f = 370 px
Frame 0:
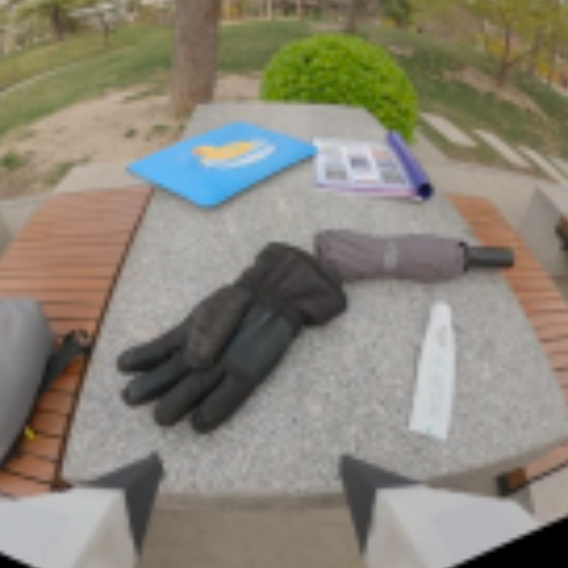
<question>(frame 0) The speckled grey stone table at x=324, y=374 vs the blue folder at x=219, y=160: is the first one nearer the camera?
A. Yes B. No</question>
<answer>A.</answer>
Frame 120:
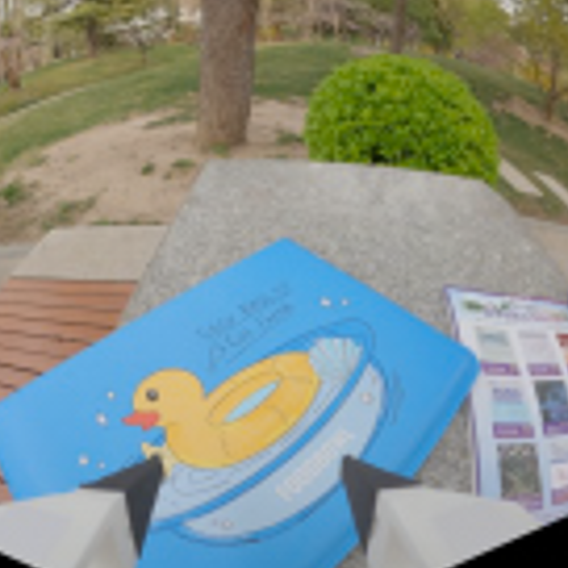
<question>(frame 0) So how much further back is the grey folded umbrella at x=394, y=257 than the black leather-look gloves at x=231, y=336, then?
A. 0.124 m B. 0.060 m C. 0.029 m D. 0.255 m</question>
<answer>A.</answer>
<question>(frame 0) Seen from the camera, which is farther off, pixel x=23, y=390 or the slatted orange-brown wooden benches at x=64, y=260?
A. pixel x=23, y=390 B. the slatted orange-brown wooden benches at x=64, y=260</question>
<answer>B.</answer>
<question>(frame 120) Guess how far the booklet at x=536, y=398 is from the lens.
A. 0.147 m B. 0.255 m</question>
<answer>B.</answer>
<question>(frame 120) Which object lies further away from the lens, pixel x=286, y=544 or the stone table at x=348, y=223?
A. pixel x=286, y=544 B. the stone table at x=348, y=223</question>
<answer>B.</answer>
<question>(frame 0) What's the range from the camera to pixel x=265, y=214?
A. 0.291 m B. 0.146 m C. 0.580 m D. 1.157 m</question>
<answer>C.</answer>
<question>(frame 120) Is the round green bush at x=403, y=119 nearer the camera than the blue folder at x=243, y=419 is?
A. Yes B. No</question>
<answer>B.</answer>
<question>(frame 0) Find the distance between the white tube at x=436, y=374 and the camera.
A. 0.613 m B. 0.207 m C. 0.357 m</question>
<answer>C.</answer>
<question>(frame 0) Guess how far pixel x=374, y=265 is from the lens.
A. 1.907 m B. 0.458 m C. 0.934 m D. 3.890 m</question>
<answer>B.</answer>
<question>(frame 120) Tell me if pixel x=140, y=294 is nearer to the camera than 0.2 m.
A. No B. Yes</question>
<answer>A.</answer>
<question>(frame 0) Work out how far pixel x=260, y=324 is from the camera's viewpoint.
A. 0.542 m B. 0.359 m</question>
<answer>B.</answer>
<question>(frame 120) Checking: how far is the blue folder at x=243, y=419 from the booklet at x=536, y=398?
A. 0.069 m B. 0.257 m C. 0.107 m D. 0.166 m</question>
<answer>B.</answer>
